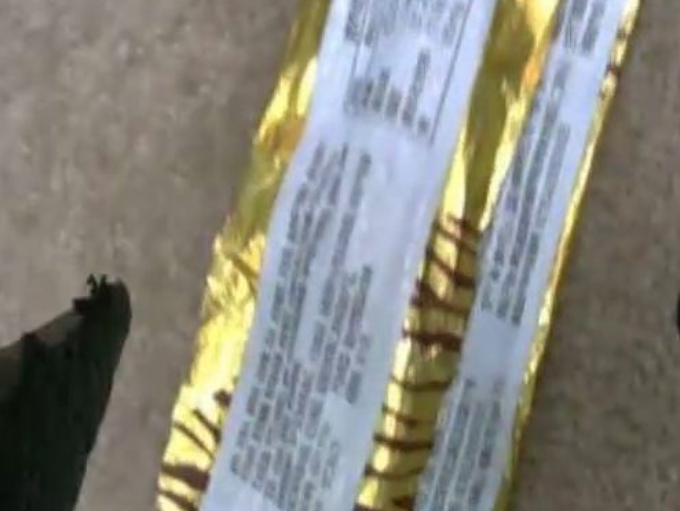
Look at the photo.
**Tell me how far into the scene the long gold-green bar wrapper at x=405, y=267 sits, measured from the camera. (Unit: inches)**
5.3 inches.

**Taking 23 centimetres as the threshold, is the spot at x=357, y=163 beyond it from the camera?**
No.

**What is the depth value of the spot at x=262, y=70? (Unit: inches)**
6.6 inches.

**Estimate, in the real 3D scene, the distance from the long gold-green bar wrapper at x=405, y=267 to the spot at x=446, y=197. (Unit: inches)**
0.5 inches.

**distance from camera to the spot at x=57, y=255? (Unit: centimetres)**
18.0 centimetres.

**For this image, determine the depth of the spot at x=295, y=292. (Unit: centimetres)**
14.1 centimetres.

